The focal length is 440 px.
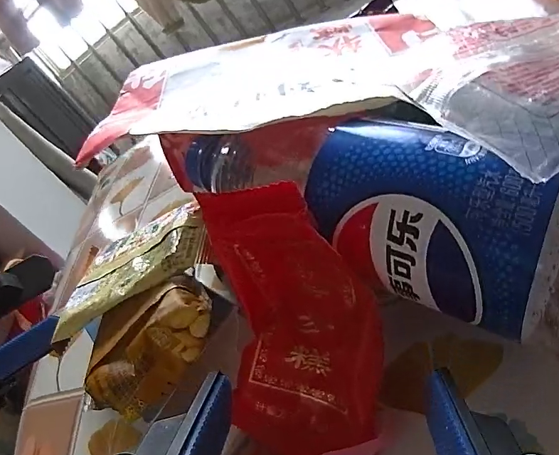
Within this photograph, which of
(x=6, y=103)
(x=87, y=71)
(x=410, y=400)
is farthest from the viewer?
(x=87, y=71)

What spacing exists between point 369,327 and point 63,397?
0.860 ft

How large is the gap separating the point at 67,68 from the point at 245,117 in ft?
8.713

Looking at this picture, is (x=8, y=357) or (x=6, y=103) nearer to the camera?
(x=8, y=357)

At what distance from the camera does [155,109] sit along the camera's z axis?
0.207 m

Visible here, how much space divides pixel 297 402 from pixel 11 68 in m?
1.956

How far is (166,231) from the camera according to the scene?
23.2 centimetres

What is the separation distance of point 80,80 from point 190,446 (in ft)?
8.987

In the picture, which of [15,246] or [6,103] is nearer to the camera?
[15,246]

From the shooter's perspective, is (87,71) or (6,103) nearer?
(6,103)

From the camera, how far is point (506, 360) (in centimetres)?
13.9

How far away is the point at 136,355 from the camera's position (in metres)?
0.187

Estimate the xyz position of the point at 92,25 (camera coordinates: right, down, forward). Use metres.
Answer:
(-1.093, -1.160, 2.149)

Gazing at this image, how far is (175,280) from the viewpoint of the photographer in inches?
8.07

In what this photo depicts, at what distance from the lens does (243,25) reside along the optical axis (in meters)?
2.210

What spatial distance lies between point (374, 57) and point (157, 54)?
240.4 centimetres

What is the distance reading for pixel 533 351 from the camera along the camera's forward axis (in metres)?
0.134

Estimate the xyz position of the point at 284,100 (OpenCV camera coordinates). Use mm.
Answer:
(1, -52, 174)

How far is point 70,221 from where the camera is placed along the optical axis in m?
1.445

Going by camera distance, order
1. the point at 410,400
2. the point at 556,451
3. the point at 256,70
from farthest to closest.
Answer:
1. the point at 256,70
2. the point at 410,400
3. the point at 556,451

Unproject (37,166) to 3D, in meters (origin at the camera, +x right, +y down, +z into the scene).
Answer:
(-0.878, -0.238, 1.397)

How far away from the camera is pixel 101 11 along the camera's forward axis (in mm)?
2091

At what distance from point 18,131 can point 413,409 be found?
163.3 centimetres
